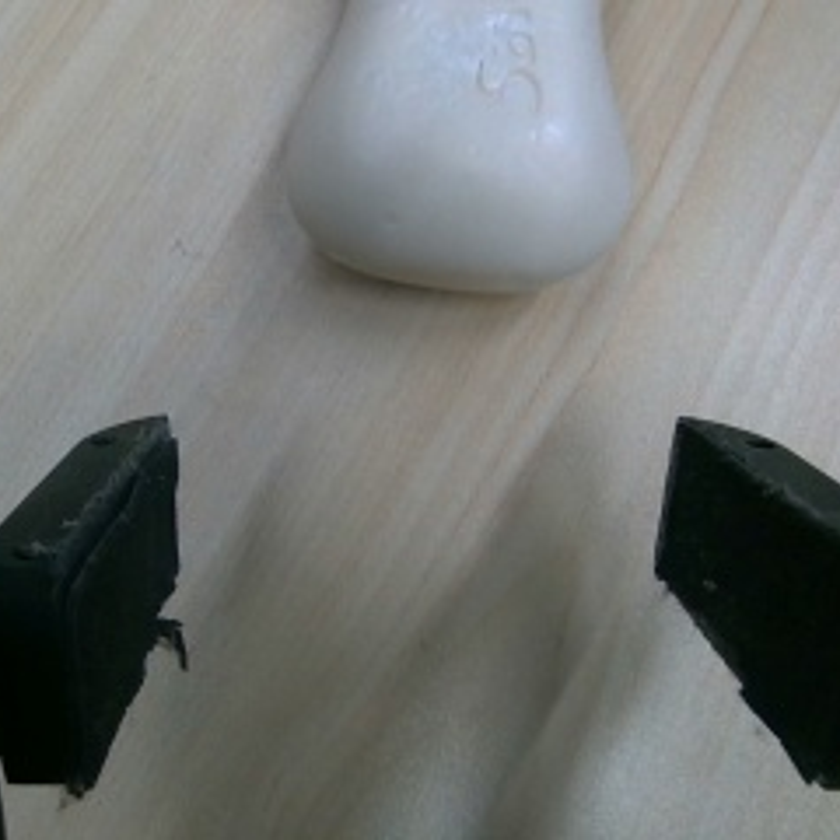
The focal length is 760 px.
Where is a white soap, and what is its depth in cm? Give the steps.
Location: (460, 148)
Edges: (285, 147), (624, 147)
Span in the image = 624 − 285 = 339 px
Real span ≈ 5.1 cm
Depth = focal length × real span ÷ span in the image = 760 × 5.1 ÷ 339 = 11.4 cm
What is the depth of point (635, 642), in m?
0.124
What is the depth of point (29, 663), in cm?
6.7
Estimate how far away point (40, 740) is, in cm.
6.9
